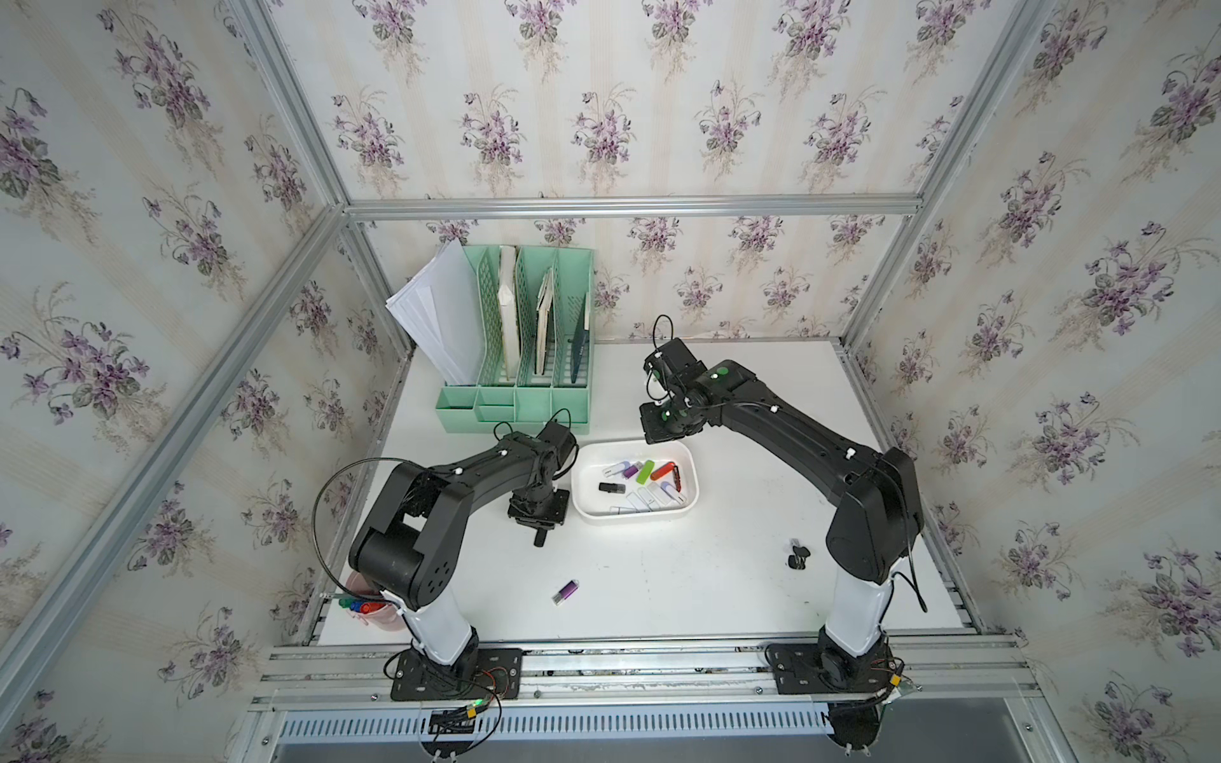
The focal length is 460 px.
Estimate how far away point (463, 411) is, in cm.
98.8
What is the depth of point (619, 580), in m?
0.842
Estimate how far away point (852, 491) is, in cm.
47.3
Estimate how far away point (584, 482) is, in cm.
96.3
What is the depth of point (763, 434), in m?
0.565
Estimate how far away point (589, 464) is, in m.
0.981
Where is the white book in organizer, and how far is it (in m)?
(510, 331), 1.011 m
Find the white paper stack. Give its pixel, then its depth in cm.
(452, 330), 99.4 cm
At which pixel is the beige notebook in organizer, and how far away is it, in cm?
(543, 329), 103.4 cm
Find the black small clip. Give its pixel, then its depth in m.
(795, 561), 0.861 m
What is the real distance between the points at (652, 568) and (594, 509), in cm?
16.1
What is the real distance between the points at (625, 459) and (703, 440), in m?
0.169
